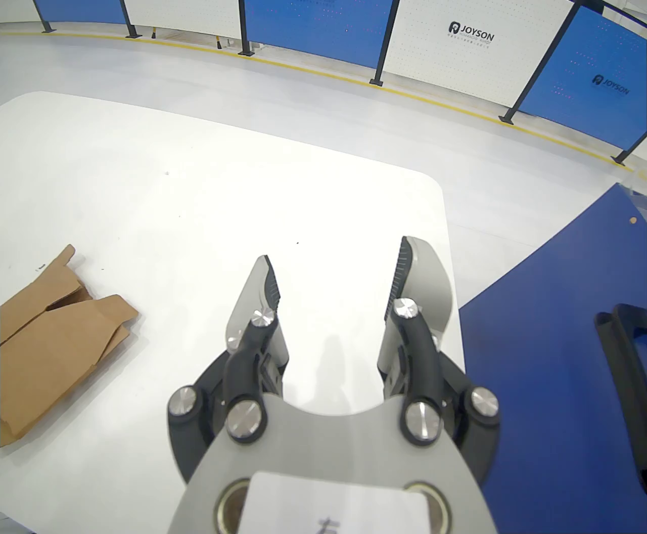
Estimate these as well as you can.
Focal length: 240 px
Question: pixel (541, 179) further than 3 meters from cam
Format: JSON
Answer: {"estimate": false}

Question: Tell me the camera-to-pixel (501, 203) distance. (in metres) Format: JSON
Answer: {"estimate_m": 1.677}

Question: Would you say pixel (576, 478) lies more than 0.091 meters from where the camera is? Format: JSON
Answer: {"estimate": true}

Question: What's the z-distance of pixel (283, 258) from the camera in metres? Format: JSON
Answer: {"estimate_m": 0.323}

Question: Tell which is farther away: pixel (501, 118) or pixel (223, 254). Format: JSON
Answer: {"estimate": "pixel (501, 118)"}

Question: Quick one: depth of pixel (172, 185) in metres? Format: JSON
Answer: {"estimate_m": 0.367}

